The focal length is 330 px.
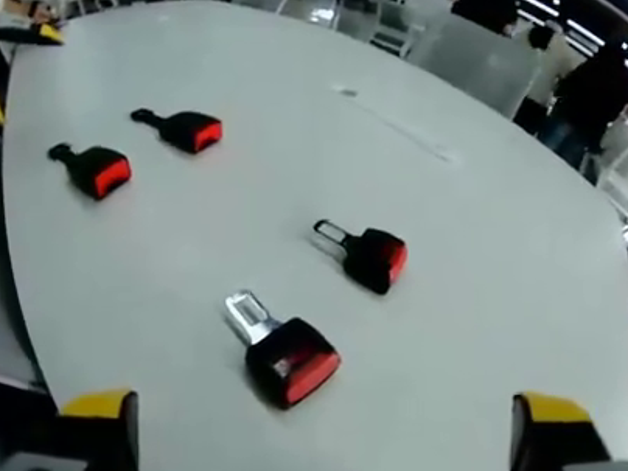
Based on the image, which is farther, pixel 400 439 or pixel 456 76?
pixel 456 76

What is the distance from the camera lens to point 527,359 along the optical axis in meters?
0.257

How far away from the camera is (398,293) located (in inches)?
11.07

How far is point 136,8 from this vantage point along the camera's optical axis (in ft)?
3.895

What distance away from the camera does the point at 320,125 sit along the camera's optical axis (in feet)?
1.555

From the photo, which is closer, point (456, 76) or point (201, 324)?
point (201, 324)

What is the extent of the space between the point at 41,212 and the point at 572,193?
983 mm

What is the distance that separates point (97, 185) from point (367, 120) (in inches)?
16.66

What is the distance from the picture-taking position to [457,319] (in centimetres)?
27.4

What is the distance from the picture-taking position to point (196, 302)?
23.0cm

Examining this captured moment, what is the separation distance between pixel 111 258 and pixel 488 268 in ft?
1.247

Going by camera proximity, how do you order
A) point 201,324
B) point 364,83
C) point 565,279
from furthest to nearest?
point 364,83
point 565,279
point 201,324

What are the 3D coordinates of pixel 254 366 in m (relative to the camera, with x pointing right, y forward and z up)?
(-0.038, 0.193, -0.081)

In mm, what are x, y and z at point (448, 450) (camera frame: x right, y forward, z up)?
(98, 186, -153)

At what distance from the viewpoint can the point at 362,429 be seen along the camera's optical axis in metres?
0.190

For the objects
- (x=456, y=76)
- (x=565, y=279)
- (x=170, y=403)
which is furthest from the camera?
(x=456, y=76)

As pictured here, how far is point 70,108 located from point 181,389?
48.5 cm

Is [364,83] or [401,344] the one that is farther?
[364,83]

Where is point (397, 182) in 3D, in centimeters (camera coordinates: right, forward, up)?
(10.6, 40.8, 6.8)

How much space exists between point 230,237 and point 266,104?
29.3 centimetres

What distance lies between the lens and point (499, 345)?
0.861 feet

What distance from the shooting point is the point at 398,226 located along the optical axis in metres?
0.345

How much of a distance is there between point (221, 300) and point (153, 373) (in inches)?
3.00
